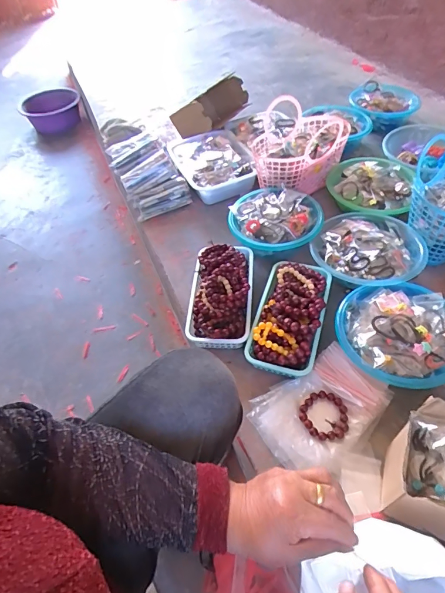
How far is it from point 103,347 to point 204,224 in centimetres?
44.8

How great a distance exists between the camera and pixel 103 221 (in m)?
1.434

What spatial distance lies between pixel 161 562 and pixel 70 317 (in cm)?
66.3

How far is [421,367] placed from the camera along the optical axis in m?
0.639

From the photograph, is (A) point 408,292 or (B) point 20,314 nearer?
(A) point 408,292

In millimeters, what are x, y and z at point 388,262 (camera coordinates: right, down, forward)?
(356, -74, 806)

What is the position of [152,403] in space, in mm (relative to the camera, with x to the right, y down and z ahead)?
(-79, 122, 428)

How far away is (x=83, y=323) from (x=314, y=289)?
0.672 m

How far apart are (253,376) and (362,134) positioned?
85.6cm

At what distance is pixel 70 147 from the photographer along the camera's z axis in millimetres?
1909

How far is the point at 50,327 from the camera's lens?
1063mm

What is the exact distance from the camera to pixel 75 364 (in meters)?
1.008

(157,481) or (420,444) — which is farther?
(420,444)

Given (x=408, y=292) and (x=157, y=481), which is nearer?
(x=157, y=481)

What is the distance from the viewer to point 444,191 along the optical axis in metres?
0.823

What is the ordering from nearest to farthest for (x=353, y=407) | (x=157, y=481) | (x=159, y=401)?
1. (x=157, y=481)
2. (x=159, y=401)
3. (x=353, y=407)

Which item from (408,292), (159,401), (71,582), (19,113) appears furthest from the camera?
(19,113)

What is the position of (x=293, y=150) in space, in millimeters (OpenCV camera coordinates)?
(183, -377, 973)

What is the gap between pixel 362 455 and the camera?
2.085ft

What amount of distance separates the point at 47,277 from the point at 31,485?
1.050m

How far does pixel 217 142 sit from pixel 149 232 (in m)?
0.347

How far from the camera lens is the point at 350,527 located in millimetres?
340

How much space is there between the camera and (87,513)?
0.335 m
